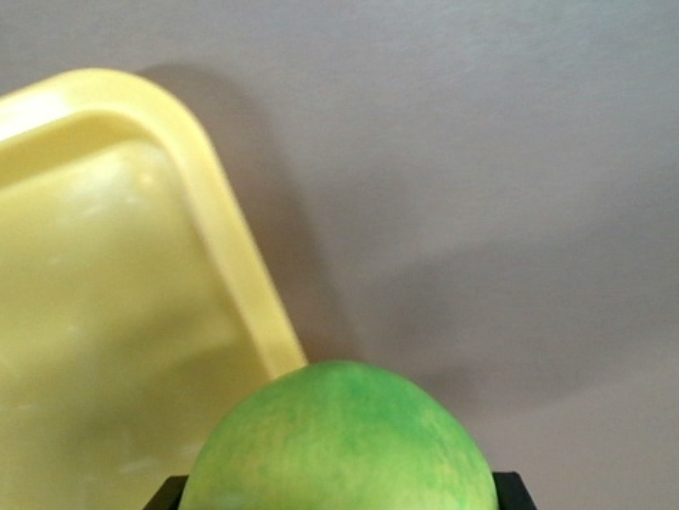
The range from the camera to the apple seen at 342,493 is 10.8 cm.
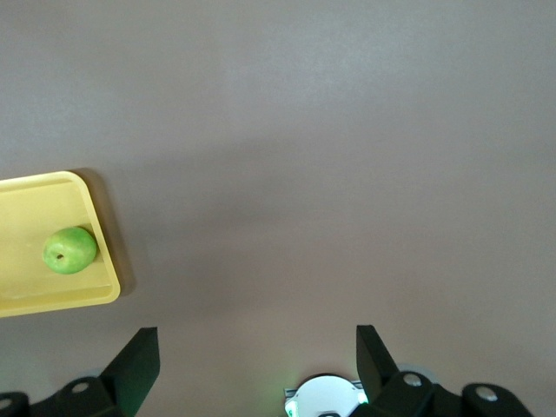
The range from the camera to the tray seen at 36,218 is 62.3 cm.
